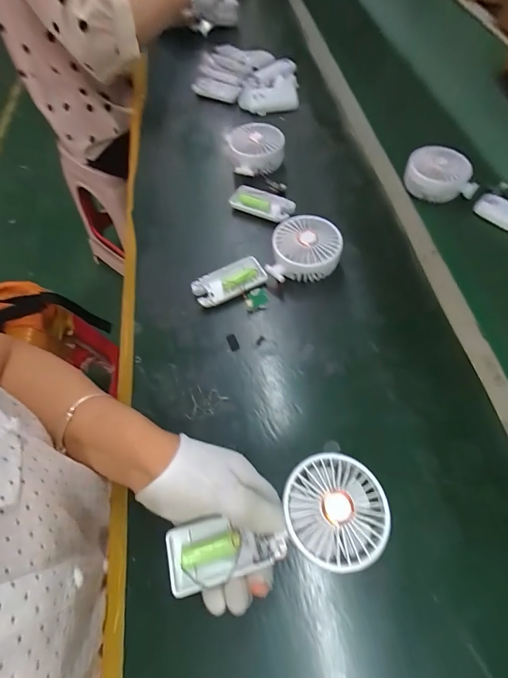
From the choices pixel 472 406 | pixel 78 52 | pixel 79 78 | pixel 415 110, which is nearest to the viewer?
pixel 472 406

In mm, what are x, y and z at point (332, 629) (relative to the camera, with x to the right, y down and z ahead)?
(66, 242, 269)

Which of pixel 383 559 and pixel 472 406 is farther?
pixel 472 406

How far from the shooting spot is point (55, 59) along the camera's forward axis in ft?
2.245

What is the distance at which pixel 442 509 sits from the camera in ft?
0.995

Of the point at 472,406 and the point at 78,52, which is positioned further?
the point at 78,52

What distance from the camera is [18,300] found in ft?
1.915

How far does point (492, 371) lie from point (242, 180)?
44.2 centimetres

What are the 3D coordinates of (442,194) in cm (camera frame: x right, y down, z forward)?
(28.9, -22.0, 50.3)

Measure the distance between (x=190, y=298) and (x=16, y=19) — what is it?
685 millimetres

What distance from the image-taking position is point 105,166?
0.902 meters

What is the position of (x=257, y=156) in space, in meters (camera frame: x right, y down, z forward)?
(0.007, -0.283, 0.519)

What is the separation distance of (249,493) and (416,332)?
10.27 inches

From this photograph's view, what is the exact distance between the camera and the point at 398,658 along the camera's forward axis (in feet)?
0.847

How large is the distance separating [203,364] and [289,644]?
0.272 meters

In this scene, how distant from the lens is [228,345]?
1.337 feet

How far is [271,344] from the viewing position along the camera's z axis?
40.8 centimetres

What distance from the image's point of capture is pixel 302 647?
0.267 meters

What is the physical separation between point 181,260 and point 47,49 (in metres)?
0.588

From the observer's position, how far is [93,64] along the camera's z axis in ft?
1.950

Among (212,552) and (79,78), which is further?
(79,78)

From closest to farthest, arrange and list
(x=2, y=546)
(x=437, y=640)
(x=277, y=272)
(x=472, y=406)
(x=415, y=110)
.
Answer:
(x=2, y=546), (x=437, y=640), (x=472, y=406), (x=277, y=272), (x=415, y=110)

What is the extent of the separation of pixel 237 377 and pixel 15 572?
249 millimetres
